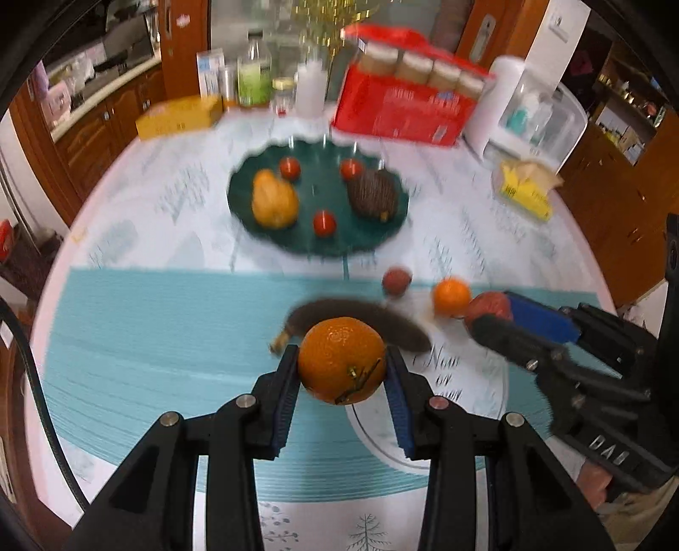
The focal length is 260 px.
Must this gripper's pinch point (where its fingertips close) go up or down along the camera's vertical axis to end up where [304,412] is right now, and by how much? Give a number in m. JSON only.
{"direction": "down", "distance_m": 0.075}

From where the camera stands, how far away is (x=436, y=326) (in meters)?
0.272

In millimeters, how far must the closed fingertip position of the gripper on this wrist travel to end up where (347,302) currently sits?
105

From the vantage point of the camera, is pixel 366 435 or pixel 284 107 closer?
pixel 366 435

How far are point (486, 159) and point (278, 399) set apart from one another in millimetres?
631

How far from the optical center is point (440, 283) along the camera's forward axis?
26.9 cm

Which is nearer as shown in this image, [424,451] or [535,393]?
[424,451]

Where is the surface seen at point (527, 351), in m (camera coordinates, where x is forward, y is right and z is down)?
(0.100, 0.092, 0.031)

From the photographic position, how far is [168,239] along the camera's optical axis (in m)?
0.271

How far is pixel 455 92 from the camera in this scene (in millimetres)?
348

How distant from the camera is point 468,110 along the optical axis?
387 mm

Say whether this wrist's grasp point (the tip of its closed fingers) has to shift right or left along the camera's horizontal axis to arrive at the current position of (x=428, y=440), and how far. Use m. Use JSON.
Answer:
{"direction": "right", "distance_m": 0.027}

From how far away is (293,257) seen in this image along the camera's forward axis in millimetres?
285

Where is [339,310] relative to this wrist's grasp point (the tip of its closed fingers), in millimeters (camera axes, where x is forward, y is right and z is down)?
(99, 1, -14)

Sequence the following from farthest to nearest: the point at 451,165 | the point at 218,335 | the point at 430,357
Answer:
1. the point at 451,165
2. the point at 430,357
3. the point at 218,335

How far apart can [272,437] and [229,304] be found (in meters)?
0.204

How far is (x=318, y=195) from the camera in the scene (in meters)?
0.331

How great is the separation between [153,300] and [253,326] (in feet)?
0.400

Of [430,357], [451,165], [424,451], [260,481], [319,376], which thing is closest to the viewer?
[424,451]

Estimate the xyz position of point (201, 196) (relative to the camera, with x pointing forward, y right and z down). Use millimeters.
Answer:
(311, -188, -125)

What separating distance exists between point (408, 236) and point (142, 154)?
0.509 m

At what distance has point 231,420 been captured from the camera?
6.6 cm

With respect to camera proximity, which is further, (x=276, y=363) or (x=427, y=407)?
(x=276, y=363)

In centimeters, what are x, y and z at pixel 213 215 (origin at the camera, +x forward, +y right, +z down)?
(29.8, -15.9, -9.2)

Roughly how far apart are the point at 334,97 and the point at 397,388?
65.8cm

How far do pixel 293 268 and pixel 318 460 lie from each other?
0.195 m

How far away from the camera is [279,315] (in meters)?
0.251
